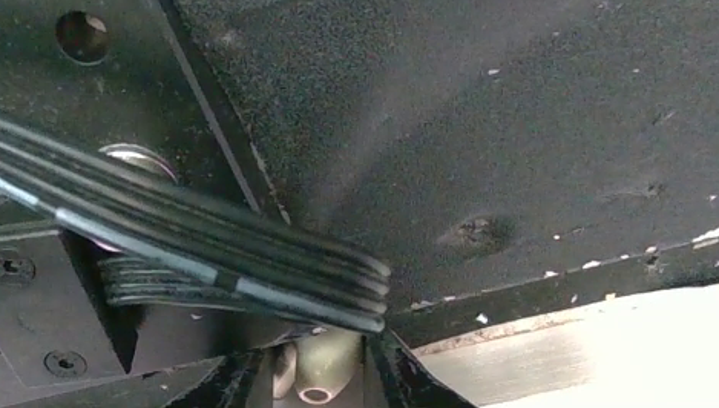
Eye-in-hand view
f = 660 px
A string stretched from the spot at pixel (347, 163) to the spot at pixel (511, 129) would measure 2.3 cm.
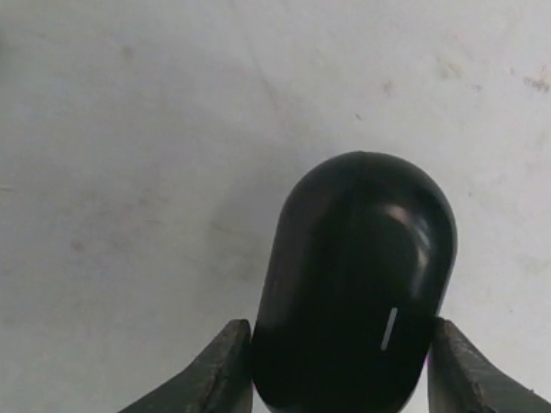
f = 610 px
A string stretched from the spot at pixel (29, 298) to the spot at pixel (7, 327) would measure 1.3 cm.
